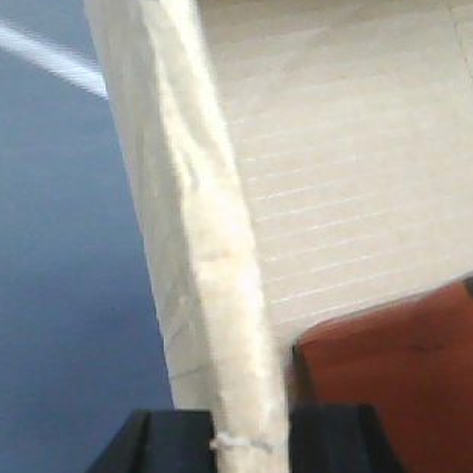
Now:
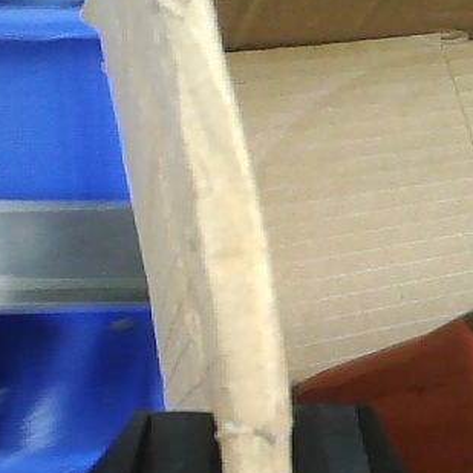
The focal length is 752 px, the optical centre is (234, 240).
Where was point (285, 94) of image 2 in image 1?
[276, 34]
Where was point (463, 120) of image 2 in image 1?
[462, 53]
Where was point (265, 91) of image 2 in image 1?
[255, 31]
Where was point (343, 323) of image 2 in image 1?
[342, 272]
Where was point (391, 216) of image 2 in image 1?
[388, 159]
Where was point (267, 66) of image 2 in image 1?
[256, 5]
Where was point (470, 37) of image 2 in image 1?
out of view
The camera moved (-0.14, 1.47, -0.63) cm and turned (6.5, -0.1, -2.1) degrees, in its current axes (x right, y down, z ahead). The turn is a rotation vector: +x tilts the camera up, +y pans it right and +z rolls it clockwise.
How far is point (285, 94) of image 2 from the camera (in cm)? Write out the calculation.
In image 1: (276, 34)
Lens distortion: small
Without the rotation = (276, 34) rotated by (-6.5, 0.1, 2.1) degrees = (282, 125)
Shift in y = 125 − 94 = 31 px
Pixels from centre = 125 − 240 = -115 px
Depth = (focal length × move down − pixels from centre × move ahead) / shift = (752 × 1.47 − (-115) × (-0.63)) / 31 = (1105.44 − 72.45) / 31 = 1032.99 / 31 = 33.3 cm
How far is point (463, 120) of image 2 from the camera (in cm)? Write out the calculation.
In image 1: (462, 53)
Lens distortion: small
Without the rotation = (462, 53) rotated by (-6.5, 0.1, 2.1) degrees = (464, 150)
Shift in y = 150 − 120 = 30 px
Pixels from centre = 150 − 240 = -90 px
Depth = (focal length × move down − pixels from centre × move ahead) / shift = (752 × 1.47 − (-90) × (-0.63)) / 30 = (1105.44 − 56.7) / 30 = 1048.74 / 30 = 35.0 cm
